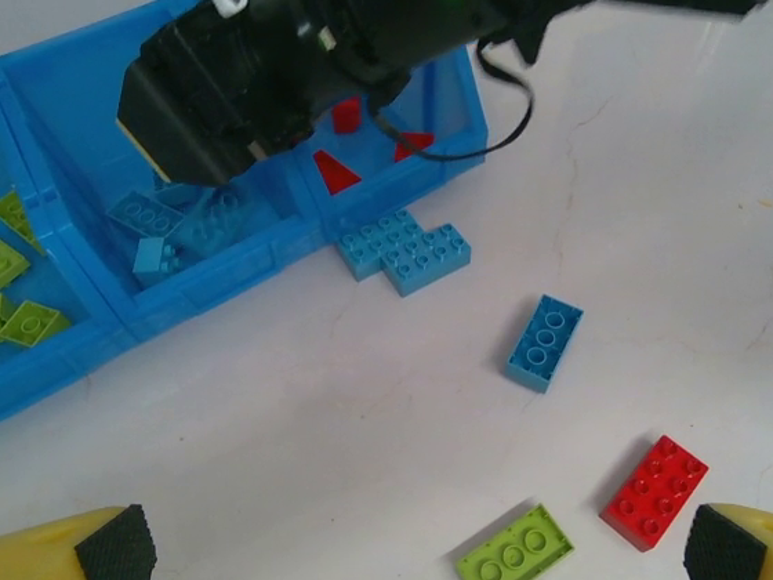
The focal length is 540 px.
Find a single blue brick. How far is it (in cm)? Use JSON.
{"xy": [543, 341], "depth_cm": 38.0}
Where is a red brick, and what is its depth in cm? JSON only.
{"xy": [654, 490], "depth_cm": 32.1}
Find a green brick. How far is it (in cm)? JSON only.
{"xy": [516, 555], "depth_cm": 31.6}
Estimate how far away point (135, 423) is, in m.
0.375
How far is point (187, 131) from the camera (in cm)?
23.7
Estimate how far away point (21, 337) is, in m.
0.388
